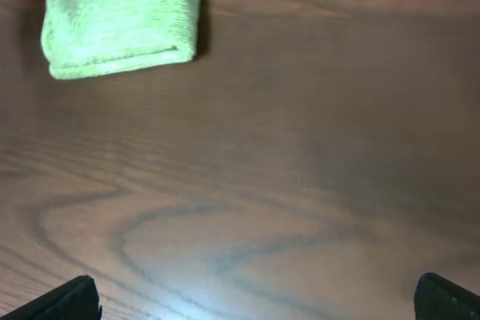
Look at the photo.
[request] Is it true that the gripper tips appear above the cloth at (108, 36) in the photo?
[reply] no
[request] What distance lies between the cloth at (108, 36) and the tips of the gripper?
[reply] about 11.1 inches
